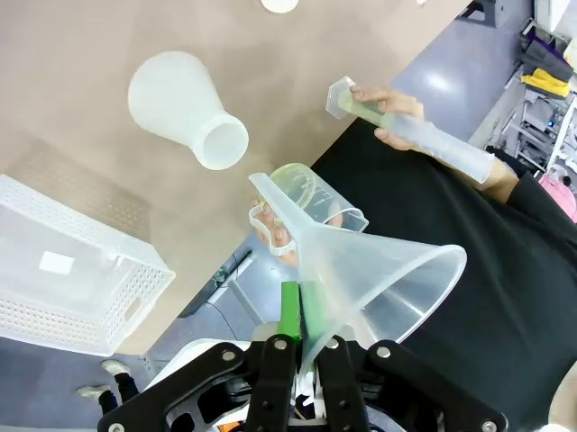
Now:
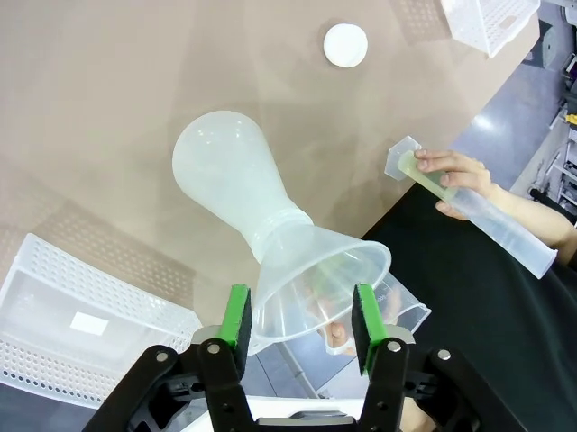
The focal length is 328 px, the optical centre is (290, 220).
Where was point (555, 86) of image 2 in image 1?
[511, 48]
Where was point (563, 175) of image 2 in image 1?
[519, 134]
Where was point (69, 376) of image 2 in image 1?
[41, 320]
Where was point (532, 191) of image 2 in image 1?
[488, 147]
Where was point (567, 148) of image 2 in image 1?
[524, 108]
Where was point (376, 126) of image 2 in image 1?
[312, 65]
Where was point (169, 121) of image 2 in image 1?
[125, 62]
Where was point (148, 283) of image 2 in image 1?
[108, 216]
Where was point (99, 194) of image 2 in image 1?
[64, 132]
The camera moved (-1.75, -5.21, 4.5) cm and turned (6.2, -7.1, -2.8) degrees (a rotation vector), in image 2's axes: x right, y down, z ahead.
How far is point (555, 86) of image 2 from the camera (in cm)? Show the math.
Same point in image 1: (511, 48)
Lens distortion: too large to triangulate
Estimated depth ≈ 256.2 cm
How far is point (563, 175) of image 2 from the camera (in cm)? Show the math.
Same point in image 1: (519, 134)
Lens distortion: too large to triangulate
Estimated depth ≈ 421.5 cm
